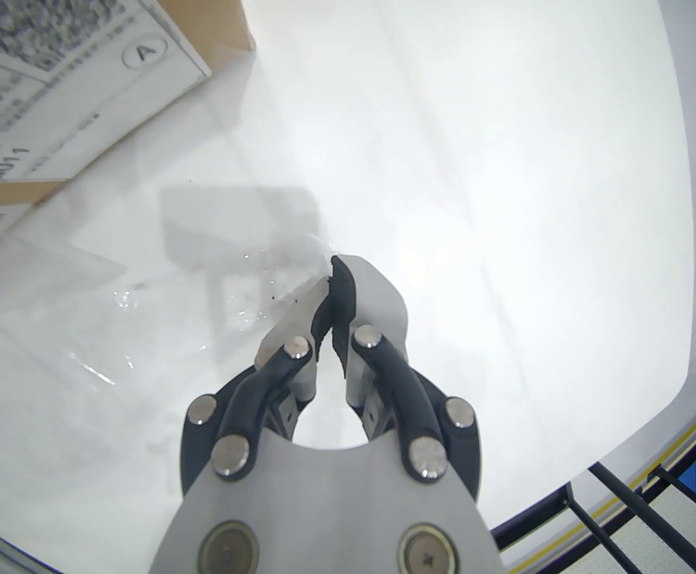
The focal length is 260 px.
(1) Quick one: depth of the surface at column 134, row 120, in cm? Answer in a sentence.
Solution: The surface at column 134, row 120 is at a depth of 9.2 centimetres.
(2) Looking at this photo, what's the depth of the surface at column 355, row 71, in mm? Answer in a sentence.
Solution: The surface at column 355, row 71 appears at a camera distance of 106 millimetres.
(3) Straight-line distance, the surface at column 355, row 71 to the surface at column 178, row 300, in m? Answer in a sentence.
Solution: The straight-line distance between the surface at column 355, row 71 and the surface at column 178, row 300 is 0.133 metres.
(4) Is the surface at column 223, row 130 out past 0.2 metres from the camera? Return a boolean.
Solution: false
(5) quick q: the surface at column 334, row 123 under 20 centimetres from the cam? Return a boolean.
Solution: true
